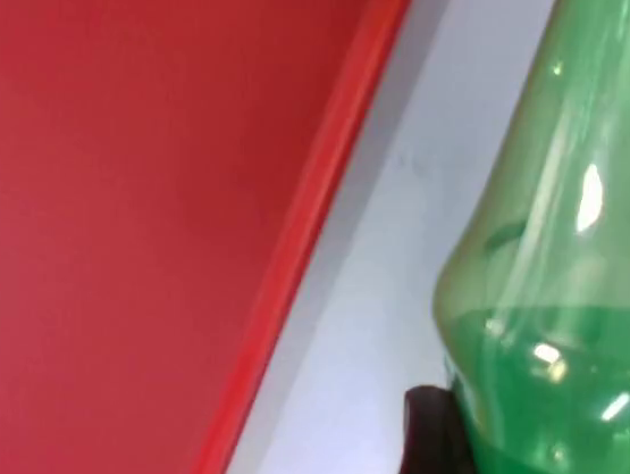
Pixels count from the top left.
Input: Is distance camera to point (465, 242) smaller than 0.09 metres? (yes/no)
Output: No.
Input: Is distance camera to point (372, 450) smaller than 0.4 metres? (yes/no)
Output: Yes.
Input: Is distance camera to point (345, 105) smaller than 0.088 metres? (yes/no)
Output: No.
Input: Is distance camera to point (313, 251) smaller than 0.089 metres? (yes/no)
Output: No.
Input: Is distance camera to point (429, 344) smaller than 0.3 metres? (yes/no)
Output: Yes.
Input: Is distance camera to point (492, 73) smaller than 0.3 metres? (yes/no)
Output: Yes.
